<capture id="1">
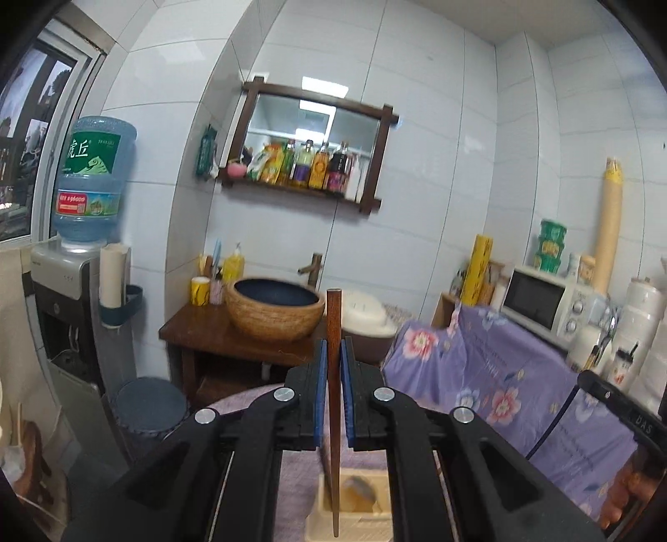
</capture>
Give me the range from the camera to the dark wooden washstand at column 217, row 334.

813mm

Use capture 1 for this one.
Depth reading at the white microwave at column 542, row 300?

782mm

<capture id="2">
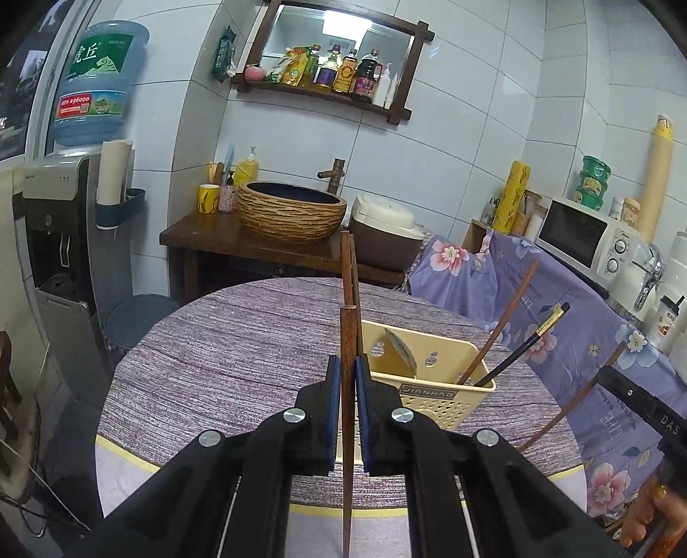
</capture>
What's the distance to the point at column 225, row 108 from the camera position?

941mm

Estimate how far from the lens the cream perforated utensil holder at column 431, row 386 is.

197mm

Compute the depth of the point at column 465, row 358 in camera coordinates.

263mm

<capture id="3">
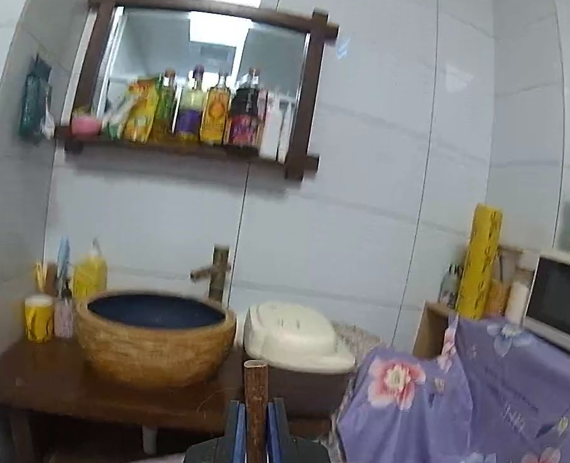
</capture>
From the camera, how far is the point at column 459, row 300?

1145mm

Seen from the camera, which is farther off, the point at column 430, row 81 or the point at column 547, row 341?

the point at column 430, row 81

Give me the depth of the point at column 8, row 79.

633mm

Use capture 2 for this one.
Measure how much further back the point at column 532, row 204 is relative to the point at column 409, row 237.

241mm

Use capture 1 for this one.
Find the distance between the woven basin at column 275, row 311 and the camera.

795mm

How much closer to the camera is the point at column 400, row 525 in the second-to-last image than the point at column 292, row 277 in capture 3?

1006mm

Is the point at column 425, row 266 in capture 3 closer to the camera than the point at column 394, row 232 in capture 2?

no

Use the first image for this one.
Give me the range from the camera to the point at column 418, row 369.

851mm

